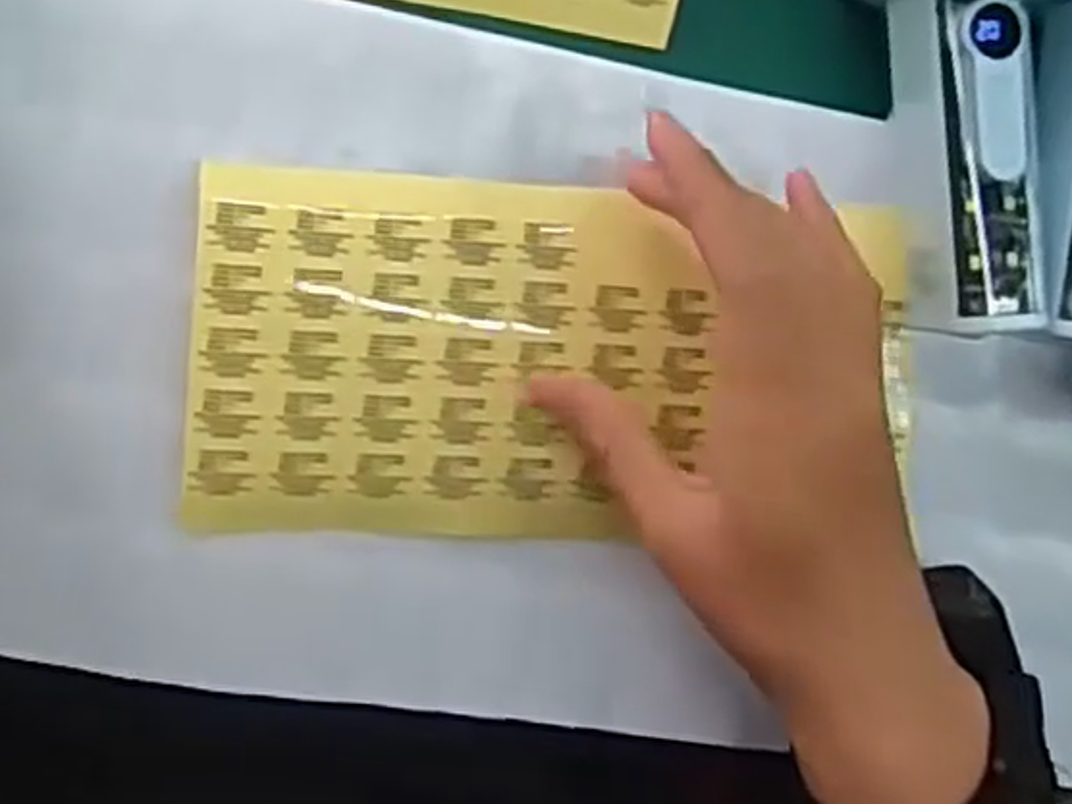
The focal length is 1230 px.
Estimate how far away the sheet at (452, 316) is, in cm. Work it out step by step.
Opposite edges: (187, 348), (707, 348)
True size: about 15.1 cm
Size in pixels = 707 - 187 = 520 px
Depth = focal length * true size / size in pixels = 1230 * 15.1 / 520 = 35.7 cm
